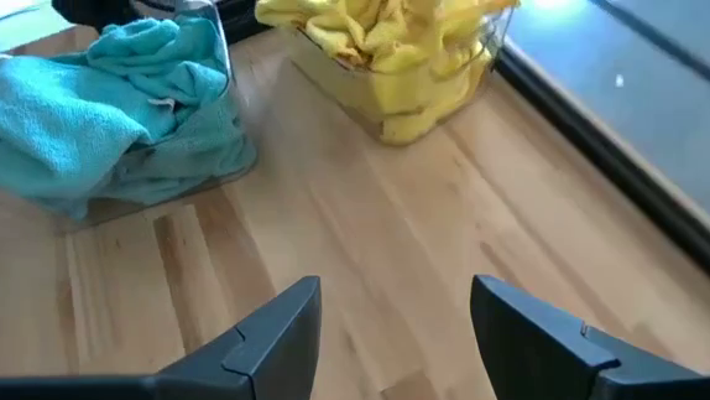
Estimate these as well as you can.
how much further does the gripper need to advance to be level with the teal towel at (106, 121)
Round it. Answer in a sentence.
The forward offset of the teal towel at (106, 121) from the gripper's fingertips along the tool axis is 23 cm.
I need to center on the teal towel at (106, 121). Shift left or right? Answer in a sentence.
The teal towel at (106, 121) is positioned to the gripper's left.
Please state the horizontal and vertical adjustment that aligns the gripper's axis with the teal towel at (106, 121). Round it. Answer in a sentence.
It's 22 cm to the left and 2 cm up in the gripper's frame.
